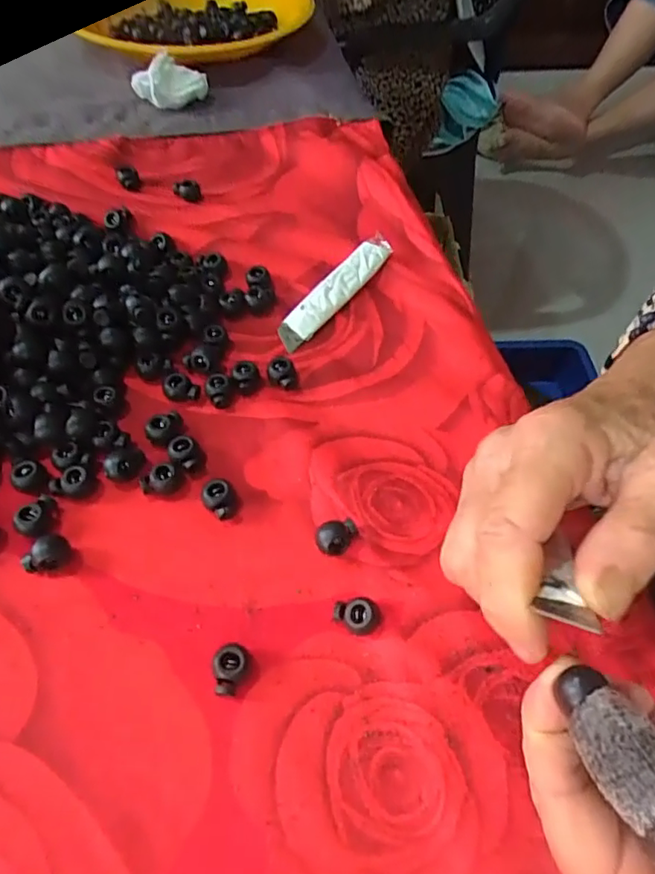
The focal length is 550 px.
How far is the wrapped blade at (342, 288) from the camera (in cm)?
34.6
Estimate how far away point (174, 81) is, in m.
0.47
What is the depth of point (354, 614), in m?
0.23
